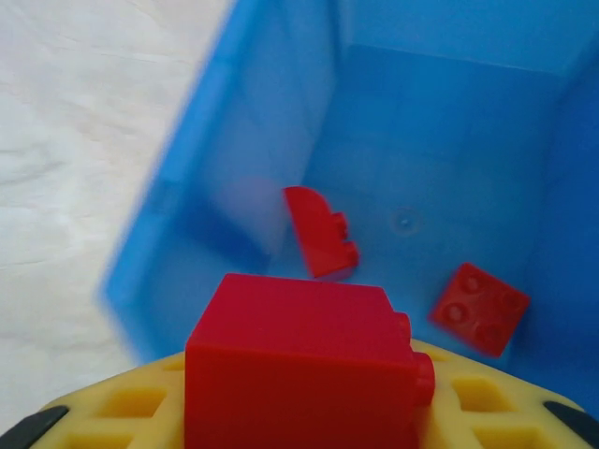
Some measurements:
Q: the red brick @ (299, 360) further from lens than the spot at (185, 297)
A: no
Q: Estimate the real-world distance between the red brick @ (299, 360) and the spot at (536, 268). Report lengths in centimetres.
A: 16.2cm
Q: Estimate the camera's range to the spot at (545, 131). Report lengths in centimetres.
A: 20.3cm
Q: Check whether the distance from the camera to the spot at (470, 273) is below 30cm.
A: yes
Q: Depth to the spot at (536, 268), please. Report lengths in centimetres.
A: 17.1cm
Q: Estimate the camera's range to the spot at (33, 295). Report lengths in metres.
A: 0.228m
